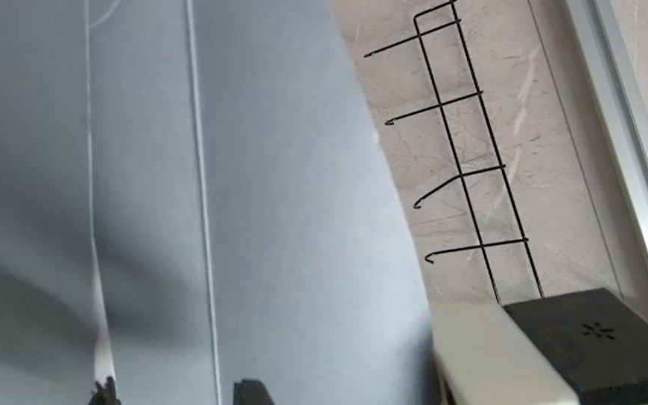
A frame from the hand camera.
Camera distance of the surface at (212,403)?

11.3cm

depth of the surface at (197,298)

10.2cm

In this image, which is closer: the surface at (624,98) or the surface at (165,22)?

the surface at (165,22)

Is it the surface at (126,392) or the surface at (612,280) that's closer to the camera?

the surface at (126,392)

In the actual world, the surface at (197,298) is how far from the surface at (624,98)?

52.3cm

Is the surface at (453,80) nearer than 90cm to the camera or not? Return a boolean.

true

